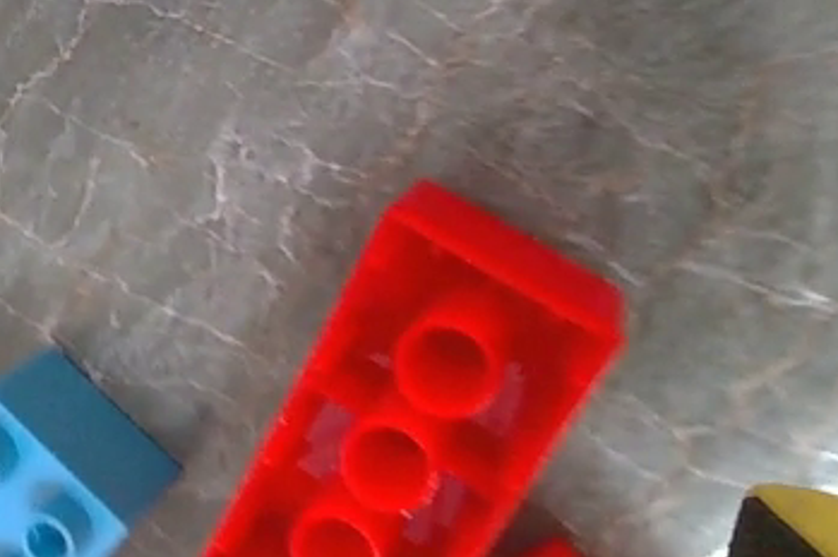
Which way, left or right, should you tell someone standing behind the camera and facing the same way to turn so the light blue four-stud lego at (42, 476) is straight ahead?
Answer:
left
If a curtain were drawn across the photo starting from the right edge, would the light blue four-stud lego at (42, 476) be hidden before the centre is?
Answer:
no
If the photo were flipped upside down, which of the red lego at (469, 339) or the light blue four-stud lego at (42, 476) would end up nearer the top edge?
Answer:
the light blue four-stud lego
